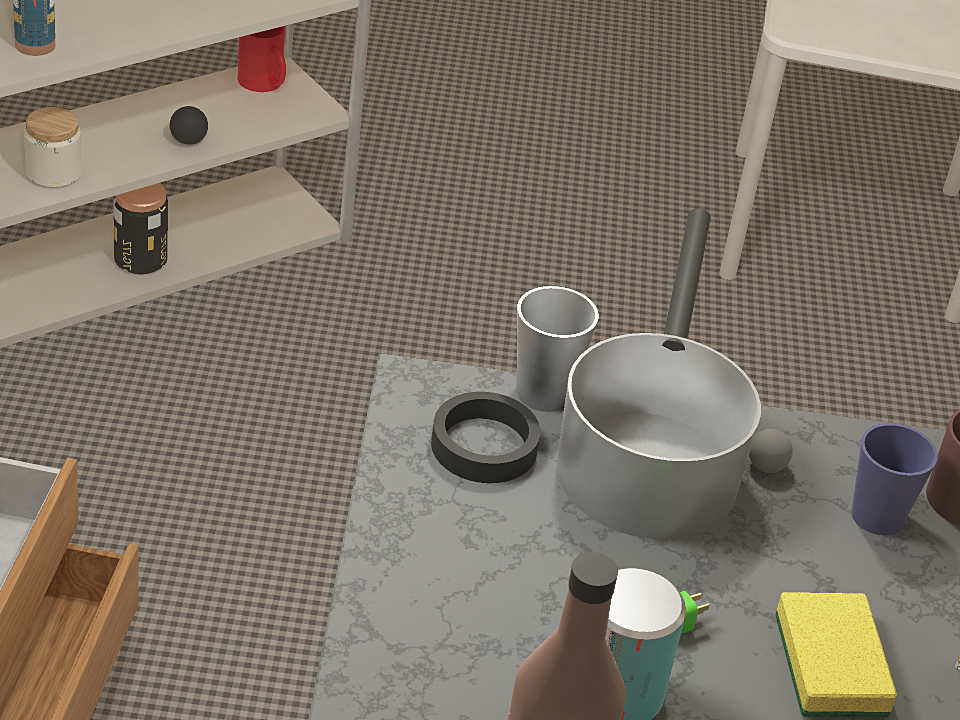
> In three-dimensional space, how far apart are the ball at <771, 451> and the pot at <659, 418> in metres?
0.12 meters
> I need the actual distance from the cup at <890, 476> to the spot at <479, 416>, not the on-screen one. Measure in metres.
0.37 meters
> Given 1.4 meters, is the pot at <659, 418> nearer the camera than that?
no
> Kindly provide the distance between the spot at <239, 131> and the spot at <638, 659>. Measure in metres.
1.77 meters
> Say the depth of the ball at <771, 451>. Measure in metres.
1.81 meters
